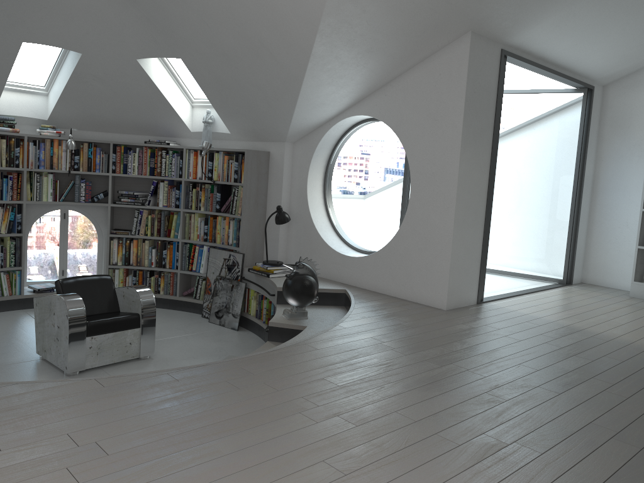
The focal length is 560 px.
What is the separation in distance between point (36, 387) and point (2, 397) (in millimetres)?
164

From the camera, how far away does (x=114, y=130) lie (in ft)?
23.3

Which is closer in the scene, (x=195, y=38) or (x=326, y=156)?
(x=195, y=38)

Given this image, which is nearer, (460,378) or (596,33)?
(460,378)

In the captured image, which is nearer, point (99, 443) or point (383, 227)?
point (99, 443)

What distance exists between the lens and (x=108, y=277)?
5.45 m

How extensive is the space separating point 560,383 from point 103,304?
4.00 metres

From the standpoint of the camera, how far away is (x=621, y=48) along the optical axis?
584 centimetres

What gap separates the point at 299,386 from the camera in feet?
9.81

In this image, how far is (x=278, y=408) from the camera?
8.84 feet

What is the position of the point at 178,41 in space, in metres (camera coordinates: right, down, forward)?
(-1.41, -1.80, 5.48)

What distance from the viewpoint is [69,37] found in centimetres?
564

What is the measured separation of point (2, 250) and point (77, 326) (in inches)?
94.5

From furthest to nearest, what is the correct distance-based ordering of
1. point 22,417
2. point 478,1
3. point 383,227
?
point 383,227 > point 478,1 > point 22,417

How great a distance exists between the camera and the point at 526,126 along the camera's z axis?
27.3m

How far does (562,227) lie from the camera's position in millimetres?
26856

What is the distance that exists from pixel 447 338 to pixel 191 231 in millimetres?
3879

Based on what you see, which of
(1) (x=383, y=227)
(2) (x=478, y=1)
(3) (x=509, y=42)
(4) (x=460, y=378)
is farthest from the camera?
(1) (x=383, y=227)

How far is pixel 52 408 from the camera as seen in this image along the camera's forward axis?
2.53 metres

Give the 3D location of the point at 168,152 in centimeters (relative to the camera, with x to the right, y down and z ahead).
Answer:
(-193, -91, 701)

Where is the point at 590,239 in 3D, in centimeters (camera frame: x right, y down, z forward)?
(338, 19, 700)

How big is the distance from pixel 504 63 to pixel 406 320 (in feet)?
8.61

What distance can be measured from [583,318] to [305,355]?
9.61ft
